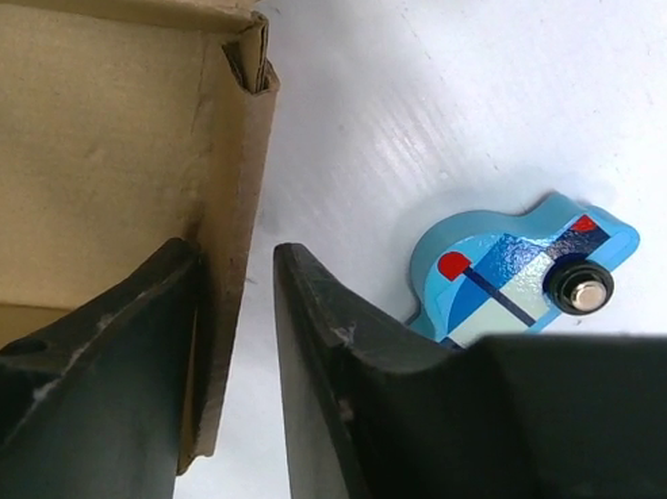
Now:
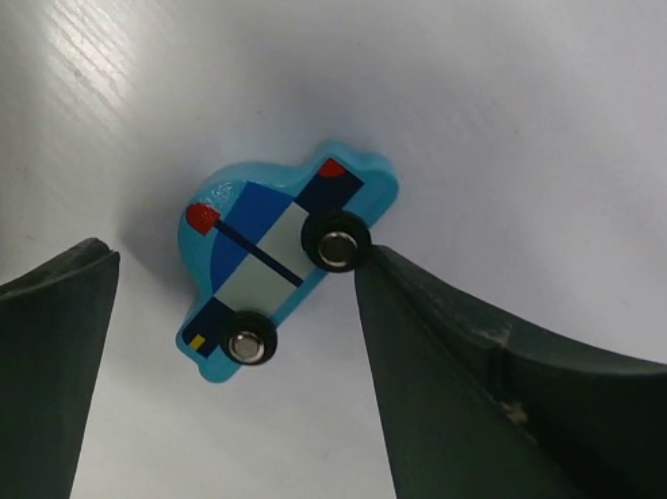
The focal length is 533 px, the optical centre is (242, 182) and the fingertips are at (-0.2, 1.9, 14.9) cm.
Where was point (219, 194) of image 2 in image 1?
[472, 244]
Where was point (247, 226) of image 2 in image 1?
[494, 273]
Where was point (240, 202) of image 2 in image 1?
[492, 252]
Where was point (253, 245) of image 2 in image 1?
[496, 290]
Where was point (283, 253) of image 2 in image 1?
[522, 297]
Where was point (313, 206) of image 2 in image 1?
[559, 256]
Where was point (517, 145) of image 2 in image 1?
out of view
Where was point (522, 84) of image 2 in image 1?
out of view
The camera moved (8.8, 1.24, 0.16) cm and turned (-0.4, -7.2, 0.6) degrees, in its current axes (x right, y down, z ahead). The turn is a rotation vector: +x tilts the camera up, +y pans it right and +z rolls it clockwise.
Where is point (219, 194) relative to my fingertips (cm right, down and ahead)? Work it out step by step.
Match in image 1: (472, 244)
Lens distortion: small
With the camera's turn undone = (472, 244) rotated by (0.4, 7.2, -0.6) degrees = (557, 241)
Parallax in x = 557 - 219 = 338 px
Pixels from centre = 557 - 242 = 315 px
Depth = (focal length × move right - pixels from centre × move ahead) / parallax = (533 × 8.8 - 315 × 0.16) / 338 = (4690.4 - 50.4) / 338 = 4640 / 338 = 13.7 cm
Right of the camera = (x - centre x) × depth / focal length = (219 - 242) × 13.7 / 533 = -0.6 cm
Down from the camera = (y - centre y) × depth / focal length = (194 - 182) × 13.7 / 533 = 0.3 cm
Offset = (right, down, depth) - fingertips = (-0.6, 0.3, 13.7) - (-0.2, 1.9, 14.9) = (-0.4, -1.6, -1.2) cm
If I closed now, would that point be between the fingertips? no
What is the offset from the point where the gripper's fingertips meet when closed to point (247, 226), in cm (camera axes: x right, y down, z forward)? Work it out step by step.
Match in image 1: (494, 273)
Lens distortion: small
With the camera's turn undone = (494, 273) rotated by (0.4, 7.2, -0.6) degrees = (582, 272)
Parallax in x = 582 - 247 = 335 px
Pixels from centre = 582 - 242 = 340 px
Depth = (focal length × move right - pixels from centre × move ahead) / parallax = (533 × 8.8 - 340 × 0.16) / 335 = (4690.4 - 54.4) / 335 = 4636 / 335 = 13.8 cm
Right of the camera = (x - centre x) × depth / focal length = (247 - 242) × 13.8 / 533 = 0.1 cm
Down from the camera = (y - centre y) × depth / focal length = (226 - 182) × 13.8 / 533 = 1.1 cm
Offset = (right, down, depth) - fingertips = (0.1, 1.1, 13.8) - (-0.2, 1.9, 14.9) = (0.3, -0.8, -1.1) cm
If I closed now, would that point be between the fingertips? maybe
